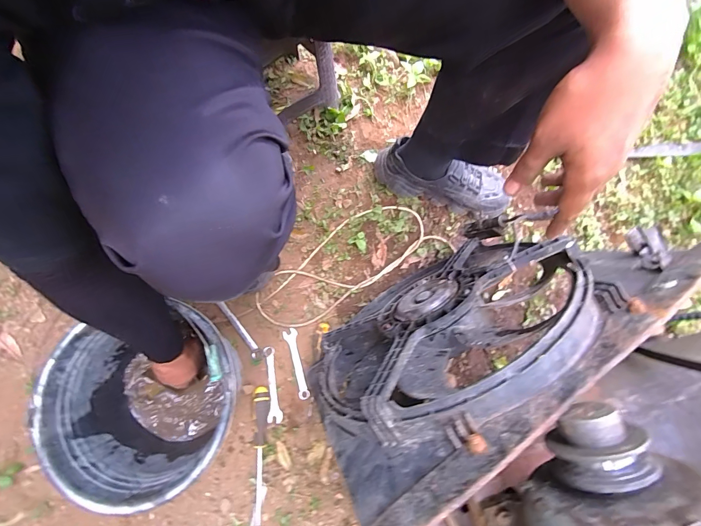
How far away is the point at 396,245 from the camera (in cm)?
75.0

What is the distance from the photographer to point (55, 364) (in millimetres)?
480

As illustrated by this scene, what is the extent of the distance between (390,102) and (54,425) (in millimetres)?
852

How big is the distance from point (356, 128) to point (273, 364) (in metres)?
0.551

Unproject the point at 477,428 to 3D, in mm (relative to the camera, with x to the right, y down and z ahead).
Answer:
(118, 152, 316)

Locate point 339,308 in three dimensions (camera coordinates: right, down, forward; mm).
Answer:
(-23, 96, 725)

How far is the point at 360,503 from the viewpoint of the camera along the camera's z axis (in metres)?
0.325

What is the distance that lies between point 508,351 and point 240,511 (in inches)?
23.57

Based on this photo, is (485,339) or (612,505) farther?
(485,339)

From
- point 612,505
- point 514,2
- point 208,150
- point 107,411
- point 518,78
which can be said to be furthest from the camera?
point 107,411

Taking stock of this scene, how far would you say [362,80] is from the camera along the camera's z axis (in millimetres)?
798

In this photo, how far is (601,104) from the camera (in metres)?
0.243

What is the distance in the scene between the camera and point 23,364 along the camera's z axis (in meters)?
0.663

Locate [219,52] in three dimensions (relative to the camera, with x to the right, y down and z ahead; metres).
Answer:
(-0.107, -0.171, 0.278)

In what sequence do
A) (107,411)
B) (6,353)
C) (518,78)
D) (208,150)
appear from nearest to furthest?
(208,150) < (518,78) < (107,411) < (6,353)

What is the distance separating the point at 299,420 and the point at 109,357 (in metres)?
0.353

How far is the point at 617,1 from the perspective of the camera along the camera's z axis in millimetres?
219

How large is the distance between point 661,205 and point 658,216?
31mm

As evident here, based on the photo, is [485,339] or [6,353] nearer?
[485,339]

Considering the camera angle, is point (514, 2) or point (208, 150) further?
point (514, 2)

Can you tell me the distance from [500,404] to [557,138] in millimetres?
233

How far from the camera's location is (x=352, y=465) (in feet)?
1.213

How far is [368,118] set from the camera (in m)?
0.795
